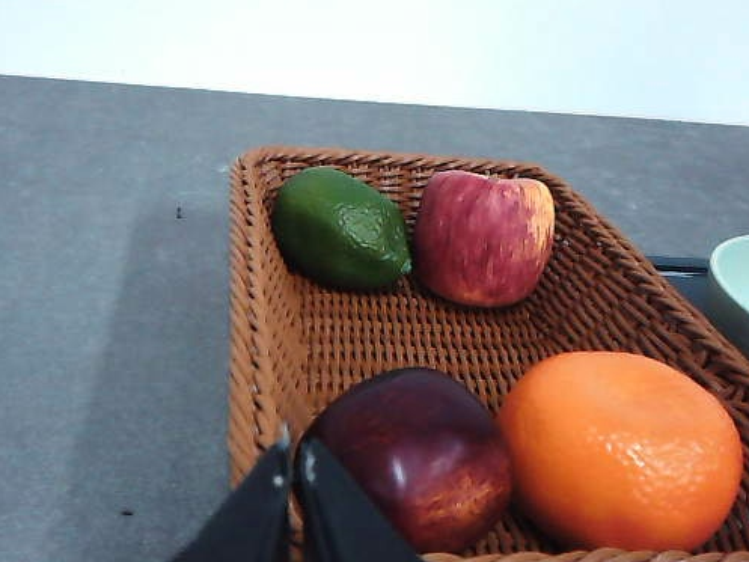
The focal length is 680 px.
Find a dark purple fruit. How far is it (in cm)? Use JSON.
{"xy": [412, 457], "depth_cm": 19.9}
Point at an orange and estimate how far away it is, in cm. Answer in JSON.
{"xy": [620, 449], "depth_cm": 21.2}
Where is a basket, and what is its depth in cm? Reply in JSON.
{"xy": [269, 344], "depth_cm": 24.4}
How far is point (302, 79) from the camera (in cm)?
70.4
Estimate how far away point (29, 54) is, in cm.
66.6
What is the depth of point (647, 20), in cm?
70.3
